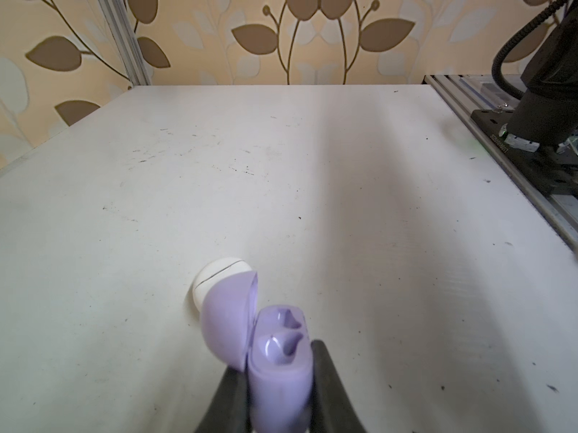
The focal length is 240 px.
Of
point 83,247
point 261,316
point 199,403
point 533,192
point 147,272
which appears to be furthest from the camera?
point 533,192

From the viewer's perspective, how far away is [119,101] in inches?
21.05

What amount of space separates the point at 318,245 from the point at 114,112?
520 mm

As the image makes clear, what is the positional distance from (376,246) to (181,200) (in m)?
0.224

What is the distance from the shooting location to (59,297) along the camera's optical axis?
20.4 cm

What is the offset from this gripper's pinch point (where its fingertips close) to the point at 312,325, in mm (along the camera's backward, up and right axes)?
(-89, -26, 21)

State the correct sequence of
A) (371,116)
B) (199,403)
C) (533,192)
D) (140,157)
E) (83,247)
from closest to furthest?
(199,403)
(83,247)
(533,192)
(140,157)
(371,116)

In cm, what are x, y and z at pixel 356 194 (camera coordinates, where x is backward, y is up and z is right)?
(-28.5, 2.4, 7.9)

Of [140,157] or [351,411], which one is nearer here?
[351,411]

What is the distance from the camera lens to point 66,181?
32.5cm

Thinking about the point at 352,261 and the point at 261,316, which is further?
the point at 352,261

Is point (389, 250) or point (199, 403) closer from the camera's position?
point (199, 403)

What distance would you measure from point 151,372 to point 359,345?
0.145m

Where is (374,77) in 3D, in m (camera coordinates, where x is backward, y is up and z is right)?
(-0.593, 0.316, 0.205)

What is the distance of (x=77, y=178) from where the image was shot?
329 mm

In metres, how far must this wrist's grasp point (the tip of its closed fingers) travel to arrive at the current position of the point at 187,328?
0.120

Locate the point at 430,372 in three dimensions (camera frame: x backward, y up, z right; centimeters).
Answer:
(-16.1, -9.5, 9.2)

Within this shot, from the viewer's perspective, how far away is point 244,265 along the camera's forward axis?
19.8 centimetres

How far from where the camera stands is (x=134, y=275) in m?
0.217

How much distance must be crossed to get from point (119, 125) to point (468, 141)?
0.592 meters

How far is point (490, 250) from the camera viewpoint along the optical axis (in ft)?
0.741

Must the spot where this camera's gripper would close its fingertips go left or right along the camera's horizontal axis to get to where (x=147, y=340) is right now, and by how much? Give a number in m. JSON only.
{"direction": "left", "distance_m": 0.103}

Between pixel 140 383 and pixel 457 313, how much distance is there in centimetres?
23.2

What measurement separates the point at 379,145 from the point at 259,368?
35.2 cm

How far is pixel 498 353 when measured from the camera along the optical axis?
16.8 cm

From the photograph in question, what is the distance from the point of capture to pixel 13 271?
8.82 inches

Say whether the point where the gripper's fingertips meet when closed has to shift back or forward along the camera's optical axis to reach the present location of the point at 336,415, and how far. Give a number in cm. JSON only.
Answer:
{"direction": "back", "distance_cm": 3.2}
